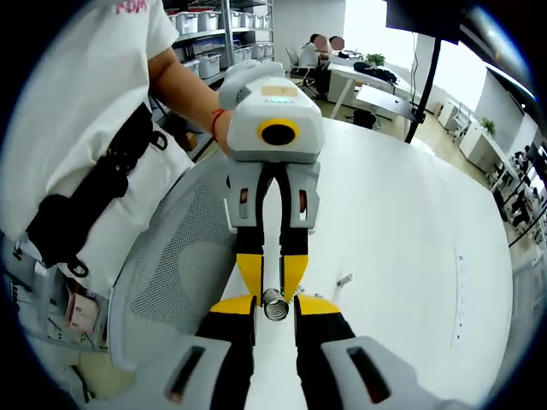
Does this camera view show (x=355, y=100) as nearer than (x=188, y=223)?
No

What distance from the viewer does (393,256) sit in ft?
1.069

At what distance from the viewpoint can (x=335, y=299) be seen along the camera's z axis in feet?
0.950

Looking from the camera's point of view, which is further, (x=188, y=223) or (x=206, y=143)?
(x=206, y=143)

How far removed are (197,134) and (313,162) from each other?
1.908 m

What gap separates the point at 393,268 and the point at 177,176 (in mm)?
455

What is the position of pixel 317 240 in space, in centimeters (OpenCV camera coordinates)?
(8.3, 5.7, 35.7)

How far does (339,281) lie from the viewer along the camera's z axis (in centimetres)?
30.2

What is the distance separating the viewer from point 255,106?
0.096 meters

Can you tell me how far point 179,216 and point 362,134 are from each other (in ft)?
2.125

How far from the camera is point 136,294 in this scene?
0.638ft

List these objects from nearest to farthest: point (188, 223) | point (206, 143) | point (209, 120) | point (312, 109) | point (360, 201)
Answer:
point (312, 109) < point (209, 120) < point (188, 223) < point (360, 201) < point (206, 143)

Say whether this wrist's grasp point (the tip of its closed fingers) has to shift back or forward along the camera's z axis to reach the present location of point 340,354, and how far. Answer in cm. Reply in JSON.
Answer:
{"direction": "back", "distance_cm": 8.0}

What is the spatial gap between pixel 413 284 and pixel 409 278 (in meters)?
0.017

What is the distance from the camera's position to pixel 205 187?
1.018 ft

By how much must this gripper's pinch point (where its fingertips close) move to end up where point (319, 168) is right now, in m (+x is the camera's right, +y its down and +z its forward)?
(0.034, -0.101, 0.031)

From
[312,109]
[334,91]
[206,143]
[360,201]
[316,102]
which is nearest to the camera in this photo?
[312,109]

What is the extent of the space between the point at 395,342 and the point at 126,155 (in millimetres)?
522

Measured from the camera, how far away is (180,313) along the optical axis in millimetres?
254

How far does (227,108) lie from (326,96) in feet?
9.939

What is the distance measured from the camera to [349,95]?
7.254ft

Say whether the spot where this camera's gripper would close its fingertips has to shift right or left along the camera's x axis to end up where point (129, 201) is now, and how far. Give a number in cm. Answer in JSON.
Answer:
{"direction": "left", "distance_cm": 17.7}

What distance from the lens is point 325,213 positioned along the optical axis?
392 mm

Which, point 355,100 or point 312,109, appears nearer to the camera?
point 312,109

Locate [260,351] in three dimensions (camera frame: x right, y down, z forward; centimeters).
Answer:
(-2.8, 23.9, 24.1)

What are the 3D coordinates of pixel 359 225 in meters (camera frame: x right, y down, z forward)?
(0.185, 0.031, 0.372)

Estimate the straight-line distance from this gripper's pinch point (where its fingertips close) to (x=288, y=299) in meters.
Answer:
0.015
